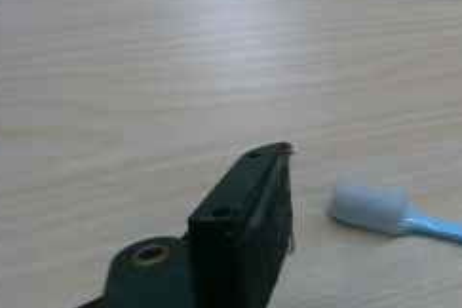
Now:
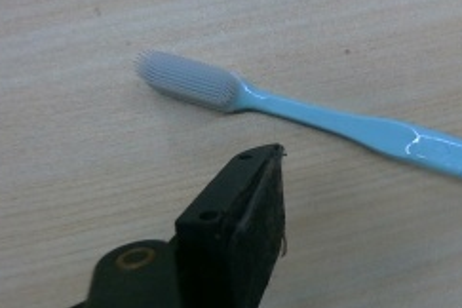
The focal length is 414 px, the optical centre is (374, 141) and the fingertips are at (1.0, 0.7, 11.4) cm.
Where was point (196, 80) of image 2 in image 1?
[374, 201]
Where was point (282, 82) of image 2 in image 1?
[438, 210]
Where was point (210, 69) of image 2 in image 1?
[388, 189]
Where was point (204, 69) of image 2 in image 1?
[383, 189]
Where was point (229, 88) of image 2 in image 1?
[399, 208]
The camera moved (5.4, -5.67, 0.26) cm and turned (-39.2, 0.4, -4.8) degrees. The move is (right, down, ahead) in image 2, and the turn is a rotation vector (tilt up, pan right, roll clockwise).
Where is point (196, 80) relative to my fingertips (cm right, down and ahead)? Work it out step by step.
Match in image 1: (374, 201)
Lens distortion: small
Corrected for the turn = (374, 201) rotated by (39.2, -0.4, 4.8) degrees = (379, -107)
Disparity in y = -107 - 80 = -187 px
Pixels from centre = -107 - 141 = -248 px
Depth = (focal length * move down - pixels from centre * move ahead) / disparity = (414 * (-5.67) - (-248) * 0.26) / (-187) = (-2347.38 - (-64.48)) / (-187) = -2282.9 / (-187) = 12.2 cm
Right of the camera = (x - centre x) * depth / focal length = (196 - 374) * 12.2 / 414 = -5.2 cm
Down from the camera = (y - centre y) * depth / focal length = (80 - 141) * 12.2 / 414 = -1.8 cm
Offset = (right, down, depth) - fingertips = (-5.2, -1.8, 12.2) - (1.0, 0.7, 11.4) = (-6.2, -2.5, 0.8) cm
Would closing now pinch that exact spot? no
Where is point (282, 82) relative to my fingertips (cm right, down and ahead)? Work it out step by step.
Match in image 1: (438, 210)
Lens distortion: small
Corrected for the turn = (438, 210) rotated by (39.2, -0.4, 4.8) degrees = (450, -89)
Disparity in y = -89 - 82 = -171 px
Pixels from centre = -89 - 141 = -230 px
Depth = (focal length * move down - pixels from centre * move ahead) / disparity = (414 * (-5.67) - (-230) * 0.26) / (-171) = (-2347.38 - (-59.8)) / (-171) = -2287.58 / (-171) = 13.4 cm
Right of the camera = (x - centre x) * depth / focal length = (282 - 374) * 13.4 / 414 = -3.0 cm
Down from the camera = (y - centre y) * depth / focal length = (82 - 141) * 13.4 / 414 = -1.9 cm
Offset = (right, down, depth) - fingertips = (-3.0, -1.9, 13.4) - (1.0, 0.7, 11.4) = (-4.0, -2.6, 2.0) cm
Would closing now pinch that exact spot? no
